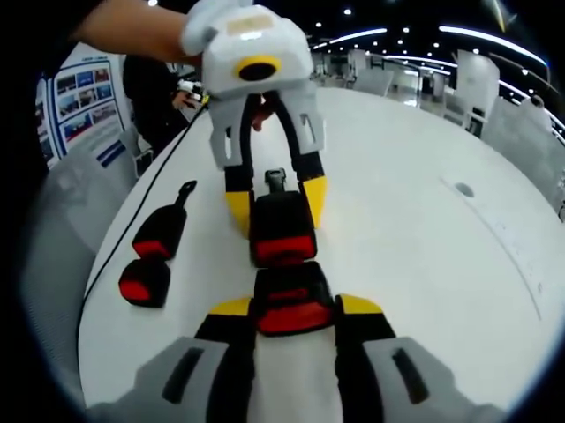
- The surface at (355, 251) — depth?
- Maybe 15.5cm.
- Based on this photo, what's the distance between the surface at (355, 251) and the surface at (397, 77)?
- Best guess: 641.1cm.
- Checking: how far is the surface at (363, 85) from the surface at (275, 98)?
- My estimate is 148.8cm.
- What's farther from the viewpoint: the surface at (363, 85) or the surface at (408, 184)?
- The surface at (363, 85).
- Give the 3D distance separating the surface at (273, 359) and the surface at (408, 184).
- Roughly 25.3cm.
